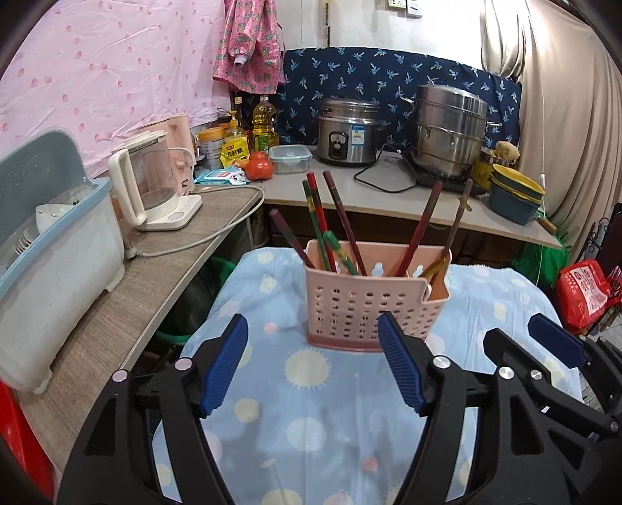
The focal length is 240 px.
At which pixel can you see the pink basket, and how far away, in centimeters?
(375,301), 26.2 centimeters

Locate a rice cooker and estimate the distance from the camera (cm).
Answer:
(348,130), 76.0 cm

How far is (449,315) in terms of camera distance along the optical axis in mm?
356

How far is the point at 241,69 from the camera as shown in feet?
2.594

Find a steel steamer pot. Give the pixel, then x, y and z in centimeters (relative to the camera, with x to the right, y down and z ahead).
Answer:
(449,130), at (43.7, -38.5, 59.3)

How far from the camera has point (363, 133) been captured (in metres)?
0.772

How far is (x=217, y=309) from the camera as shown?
0.390m

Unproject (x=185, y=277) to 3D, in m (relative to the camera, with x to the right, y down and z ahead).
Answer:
(-0.210, 0.043, 0.359)

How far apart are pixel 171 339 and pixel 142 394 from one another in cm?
54.5

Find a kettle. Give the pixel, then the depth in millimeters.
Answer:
(152, 183), 484 millimeters

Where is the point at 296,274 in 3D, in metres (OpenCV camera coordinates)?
(-0.026, 0.039, 0.431)

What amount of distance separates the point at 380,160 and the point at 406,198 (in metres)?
0.392

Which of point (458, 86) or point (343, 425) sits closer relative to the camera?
point (343, 425)

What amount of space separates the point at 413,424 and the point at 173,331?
58.2 centimetres

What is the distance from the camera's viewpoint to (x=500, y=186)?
1.871 ft

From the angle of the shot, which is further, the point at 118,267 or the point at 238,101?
the point at 238,101

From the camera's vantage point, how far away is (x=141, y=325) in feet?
0.898

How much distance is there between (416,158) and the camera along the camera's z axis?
76.5cm

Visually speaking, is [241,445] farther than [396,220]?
No

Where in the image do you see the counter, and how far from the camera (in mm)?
(389, 198), 656 mm

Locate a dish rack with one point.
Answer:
(51, 268)

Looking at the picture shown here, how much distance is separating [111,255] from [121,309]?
0.301 feet

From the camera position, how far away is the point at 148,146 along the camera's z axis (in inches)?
14.99
